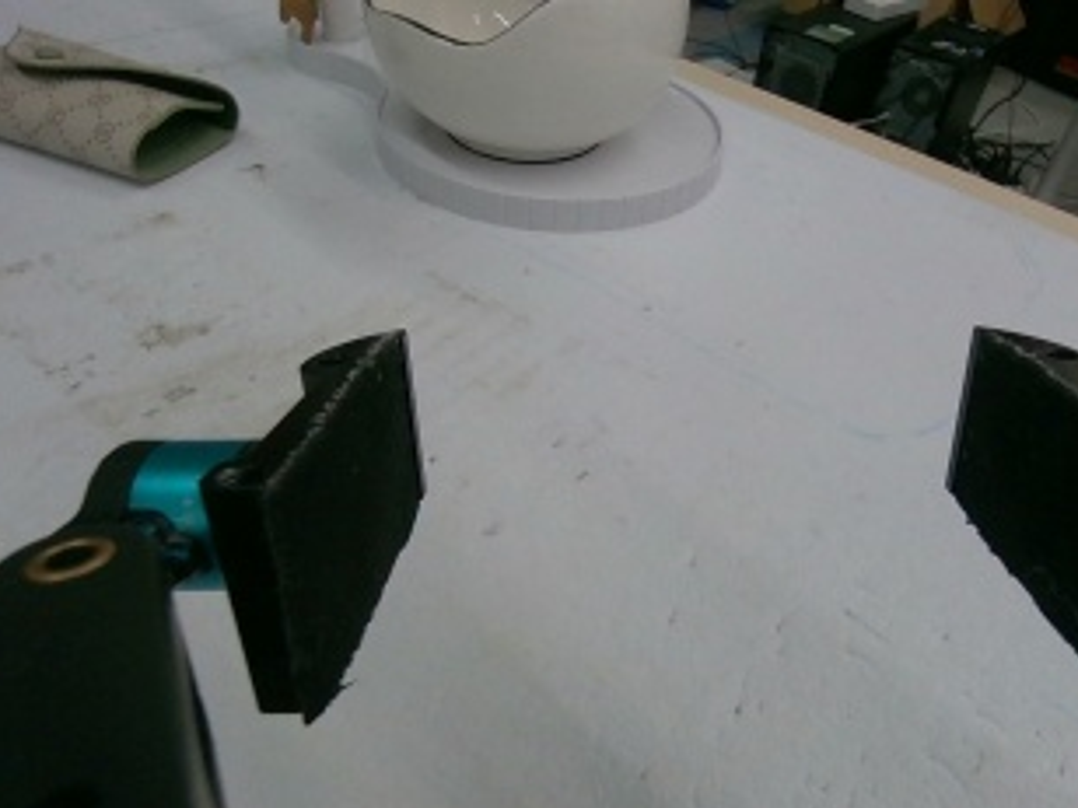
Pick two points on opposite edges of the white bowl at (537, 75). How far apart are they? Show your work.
Real span ≈ 11.6 cm
Opposite edges: (386, 80), (670, 80)
Apparent span = 670 − 386 = 284 px
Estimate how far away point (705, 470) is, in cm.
23.2
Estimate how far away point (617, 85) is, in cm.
30.1
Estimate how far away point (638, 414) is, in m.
0.246
